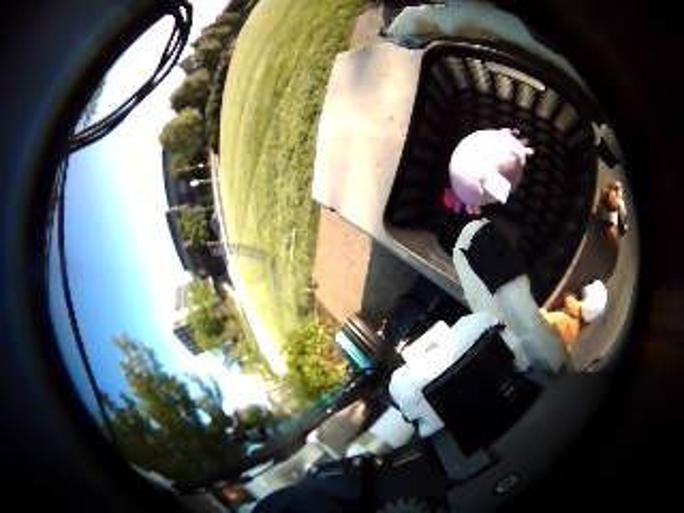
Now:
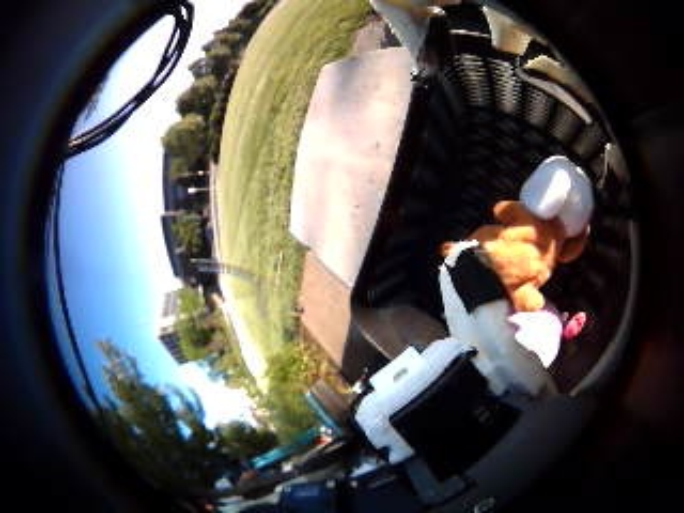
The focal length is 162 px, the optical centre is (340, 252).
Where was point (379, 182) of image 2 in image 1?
[395, 147]
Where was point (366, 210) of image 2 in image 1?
[385, 168]
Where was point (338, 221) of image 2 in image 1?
[361, 180]
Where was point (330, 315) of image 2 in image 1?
[344, 286]
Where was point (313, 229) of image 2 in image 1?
[336, 191]
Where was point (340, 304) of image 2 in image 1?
[354, 274]
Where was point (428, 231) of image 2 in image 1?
[434, 177]
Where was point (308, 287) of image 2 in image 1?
[322, 262]
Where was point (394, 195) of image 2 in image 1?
[411, 144]
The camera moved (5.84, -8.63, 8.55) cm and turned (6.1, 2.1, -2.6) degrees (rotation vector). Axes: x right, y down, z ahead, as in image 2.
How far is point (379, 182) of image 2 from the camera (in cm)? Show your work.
In image 1: (395, 147)
Lens distortion: too large to triangulate
Depth by eye: about 28.8 cm
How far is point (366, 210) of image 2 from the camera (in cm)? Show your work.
In image 1: (385, 168)
Lens distortion: too large to triangulate
Depth by eye: about 32.6 cm
